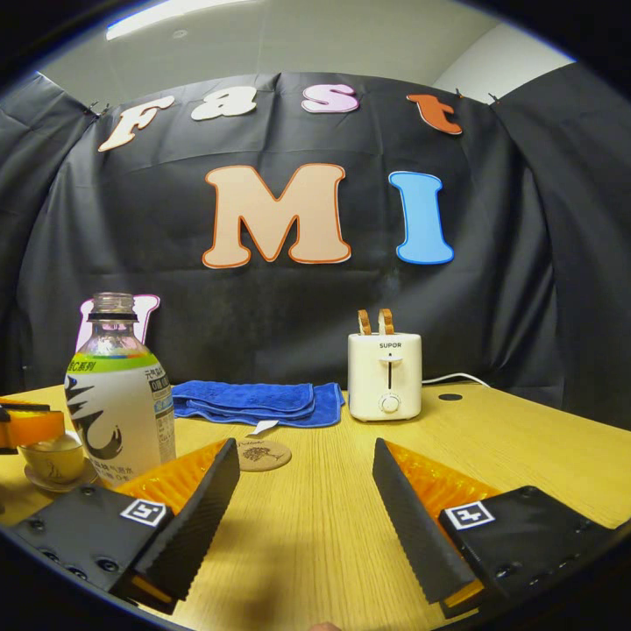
Find the folded blue towel. Give the pixel, then the depth in inches.
252,400, 20.9 in
Locate a round brown coaster and estimate the distance from the camera (inches).
263,456, 13.4 in
